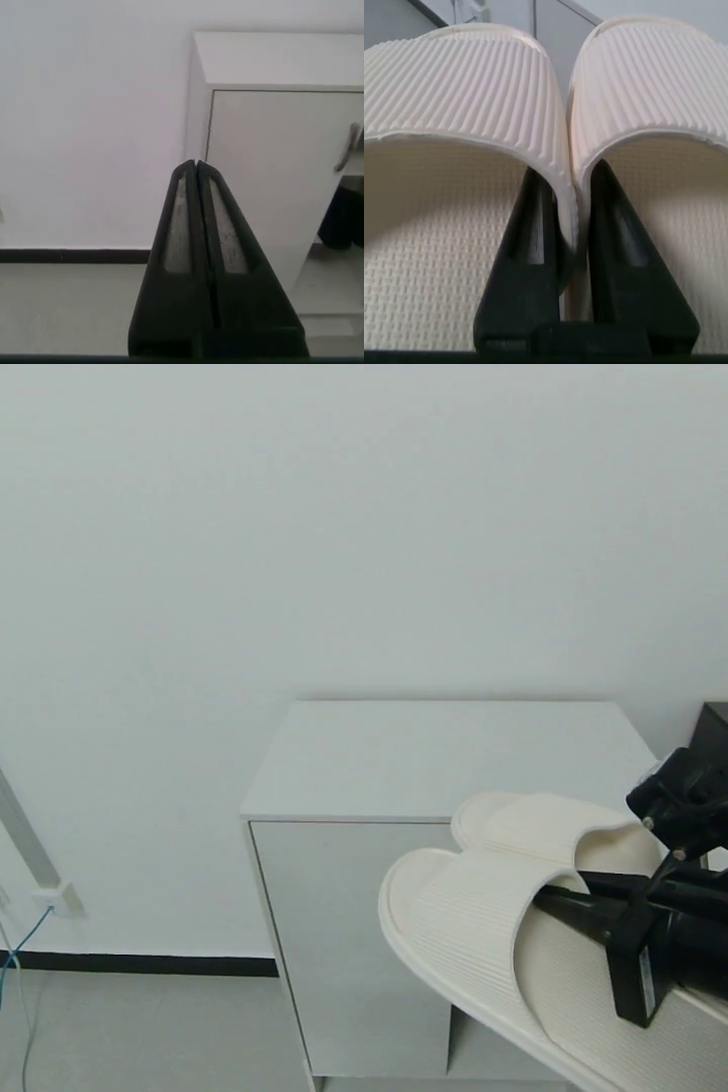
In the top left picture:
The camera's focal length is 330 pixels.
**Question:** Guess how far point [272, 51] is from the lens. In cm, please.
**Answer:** Around 59.8 cm

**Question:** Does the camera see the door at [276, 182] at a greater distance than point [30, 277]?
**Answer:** No

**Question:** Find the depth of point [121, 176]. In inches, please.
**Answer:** Around 37.0 in

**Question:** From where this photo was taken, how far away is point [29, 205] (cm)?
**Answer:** Around 99.1 cm

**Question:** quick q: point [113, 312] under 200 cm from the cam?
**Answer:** Yes

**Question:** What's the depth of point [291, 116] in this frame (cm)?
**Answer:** Around 51.9 cm

